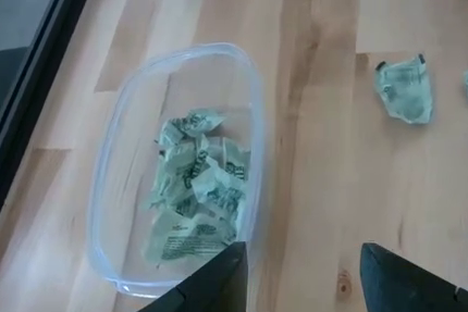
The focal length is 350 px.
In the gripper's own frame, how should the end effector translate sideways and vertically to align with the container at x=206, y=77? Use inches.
left 2.4 in and up 1.9 in
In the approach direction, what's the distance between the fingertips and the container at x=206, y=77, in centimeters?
~18.6 cm
